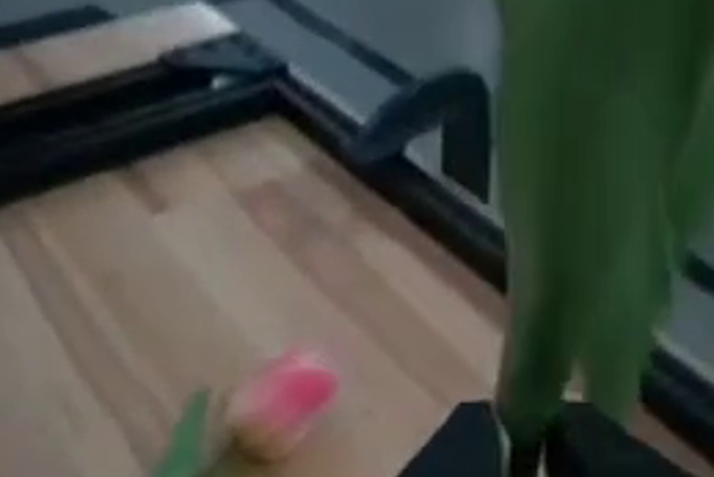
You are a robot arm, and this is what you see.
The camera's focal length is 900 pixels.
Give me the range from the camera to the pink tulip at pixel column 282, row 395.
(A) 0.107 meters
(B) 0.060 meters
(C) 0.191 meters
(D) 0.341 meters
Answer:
(D)
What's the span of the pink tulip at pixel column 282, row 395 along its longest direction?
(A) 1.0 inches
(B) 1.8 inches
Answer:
(B)
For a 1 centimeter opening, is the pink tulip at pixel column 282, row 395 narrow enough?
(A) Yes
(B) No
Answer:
(B)
